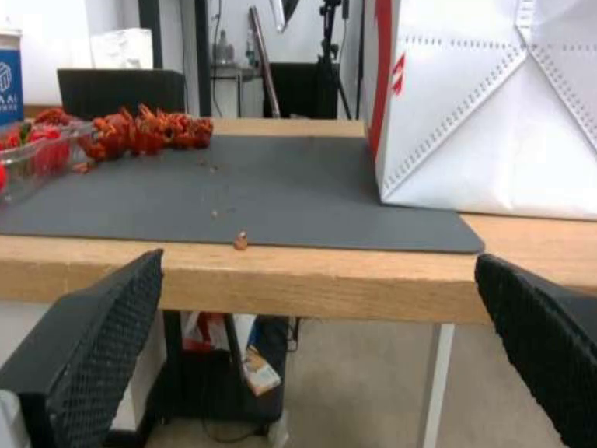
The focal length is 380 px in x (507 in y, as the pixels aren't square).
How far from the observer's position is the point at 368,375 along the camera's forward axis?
1.514 m

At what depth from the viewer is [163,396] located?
123.7cm

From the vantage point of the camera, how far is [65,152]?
1.302ft

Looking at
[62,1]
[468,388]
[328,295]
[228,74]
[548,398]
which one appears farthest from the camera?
[228,74]

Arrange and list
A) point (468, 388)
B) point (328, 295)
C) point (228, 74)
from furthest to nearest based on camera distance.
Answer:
1. point (228, 74)
2. point (468, 388)
3. point (328, 295)

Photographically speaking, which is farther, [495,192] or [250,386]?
[250,386]

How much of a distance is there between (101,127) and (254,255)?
39.8 centimetres

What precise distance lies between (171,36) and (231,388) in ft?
2.912

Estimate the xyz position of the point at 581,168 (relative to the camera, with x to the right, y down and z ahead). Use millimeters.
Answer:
(205, -30, 278)

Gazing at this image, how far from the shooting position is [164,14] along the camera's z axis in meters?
1.093

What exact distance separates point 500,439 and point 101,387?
1.453m

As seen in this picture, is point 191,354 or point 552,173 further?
point 191,354

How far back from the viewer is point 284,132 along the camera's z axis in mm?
655

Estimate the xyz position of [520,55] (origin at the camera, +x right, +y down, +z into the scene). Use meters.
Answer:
(0.155, -0.088, 0.269)

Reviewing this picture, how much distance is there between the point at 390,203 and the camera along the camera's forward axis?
304 mm

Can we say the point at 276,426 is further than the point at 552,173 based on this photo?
Yes

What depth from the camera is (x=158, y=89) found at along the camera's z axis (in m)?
0.771

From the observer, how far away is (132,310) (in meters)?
0.097

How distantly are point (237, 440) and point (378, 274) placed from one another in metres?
1.154

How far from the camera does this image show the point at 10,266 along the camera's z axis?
22.9 centimetres

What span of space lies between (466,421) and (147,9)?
138.1cm

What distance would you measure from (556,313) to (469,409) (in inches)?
57.02

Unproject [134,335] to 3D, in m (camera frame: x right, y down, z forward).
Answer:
(-0.044, 0.023, 0.099)
